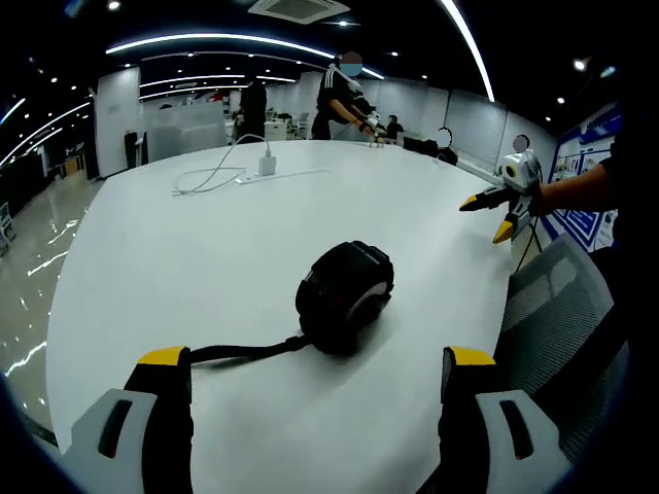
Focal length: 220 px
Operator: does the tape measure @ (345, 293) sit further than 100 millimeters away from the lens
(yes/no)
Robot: Yes.
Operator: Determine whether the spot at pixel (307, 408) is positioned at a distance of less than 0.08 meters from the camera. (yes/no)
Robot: No.
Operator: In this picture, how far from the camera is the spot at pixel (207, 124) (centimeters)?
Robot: 84.3 centimeters.
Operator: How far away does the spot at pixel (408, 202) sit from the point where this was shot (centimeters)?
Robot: 52.6 centimeters.
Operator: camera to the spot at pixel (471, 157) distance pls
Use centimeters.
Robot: 395.8 centimeters.
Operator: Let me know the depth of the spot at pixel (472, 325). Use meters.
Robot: 0.217 meters.
